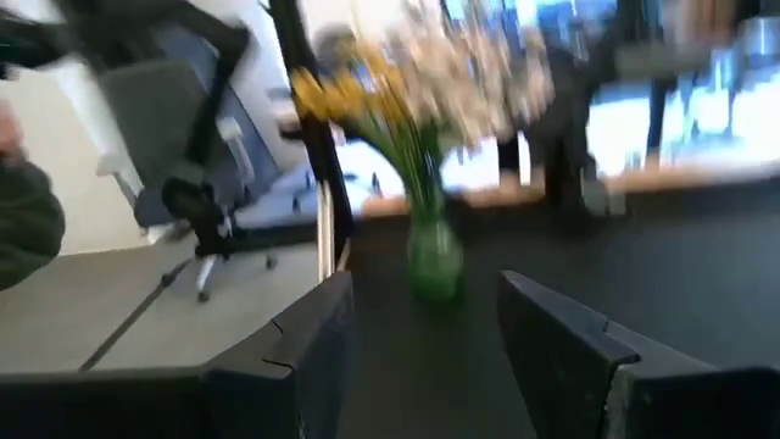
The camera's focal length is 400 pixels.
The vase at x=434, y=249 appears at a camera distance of 19 inches.
